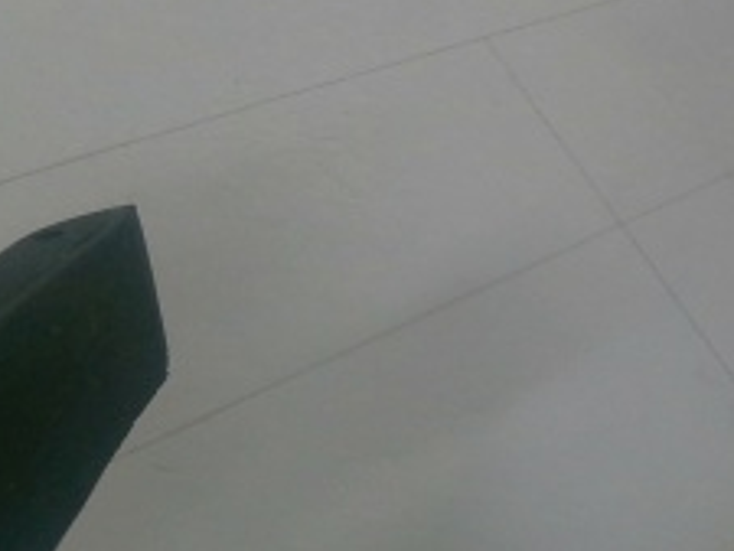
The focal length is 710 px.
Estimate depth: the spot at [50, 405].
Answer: Somewhere near 7.1 cm.
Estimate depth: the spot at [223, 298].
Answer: Somewhere near 20.9 cm.
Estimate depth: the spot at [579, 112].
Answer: Somewhere near 25.6 cm.
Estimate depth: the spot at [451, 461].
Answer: Somewhere near 19.0 cm.
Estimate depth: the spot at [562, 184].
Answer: Somewhere near 23.9 cm.
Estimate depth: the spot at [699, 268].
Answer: Somewhere near 22.7 cm.
